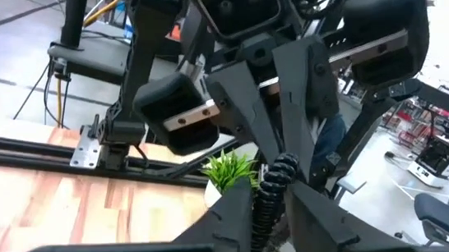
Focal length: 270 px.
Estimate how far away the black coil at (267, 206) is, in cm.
10.6
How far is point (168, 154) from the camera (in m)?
0.774
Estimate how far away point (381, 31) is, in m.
0.155
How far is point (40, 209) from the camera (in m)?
0.474
